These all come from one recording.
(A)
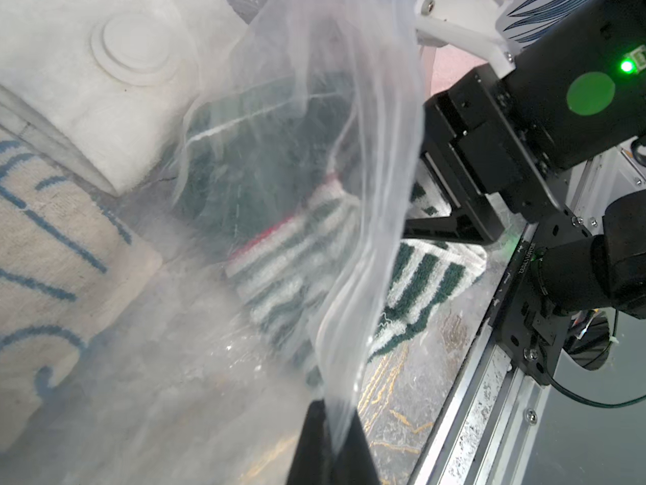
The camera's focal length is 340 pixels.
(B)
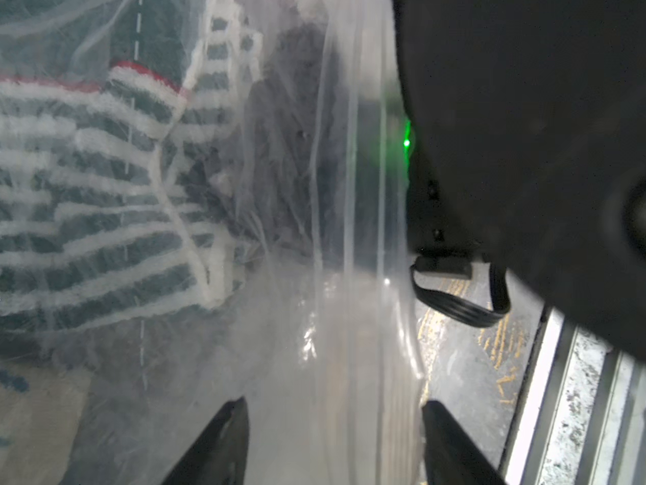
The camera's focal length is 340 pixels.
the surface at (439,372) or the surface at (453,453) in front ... surface at (453,453)
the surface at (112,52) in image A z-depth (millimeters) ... 248
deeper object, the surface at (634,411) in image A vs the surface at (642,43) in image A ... surface at (634,411) in image A
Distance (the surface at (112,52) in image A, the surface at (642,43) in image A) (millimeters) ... 304
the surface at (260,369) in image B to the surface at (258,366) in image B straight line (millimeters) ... 2
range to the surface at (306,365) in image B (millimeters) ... 197
